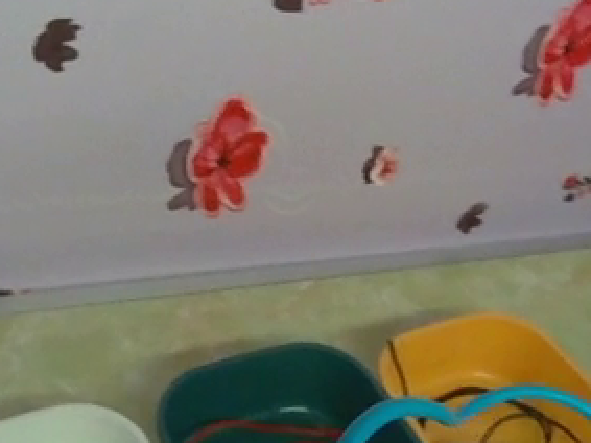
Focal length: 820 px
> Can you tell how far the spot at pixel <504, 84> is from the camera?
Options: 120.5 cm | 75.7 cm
75.7 cm
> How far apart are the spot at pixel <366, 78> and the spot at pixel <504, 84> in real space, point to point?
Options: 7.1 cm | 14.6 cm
14.6 cm
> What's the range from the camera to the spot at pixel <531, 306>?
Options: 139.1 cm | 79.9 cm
79.9 cm
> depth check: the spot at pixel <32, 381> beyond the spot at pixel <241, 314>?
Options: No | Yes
No
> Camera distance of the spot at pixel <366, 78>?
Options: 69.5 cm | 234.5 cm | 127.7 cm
69.5 cm
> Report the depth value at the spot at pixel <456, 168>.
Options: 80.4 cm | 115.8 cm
80.4 cm
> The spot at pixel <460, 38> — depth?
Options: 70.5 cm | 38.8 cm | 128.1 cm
70.5 cm
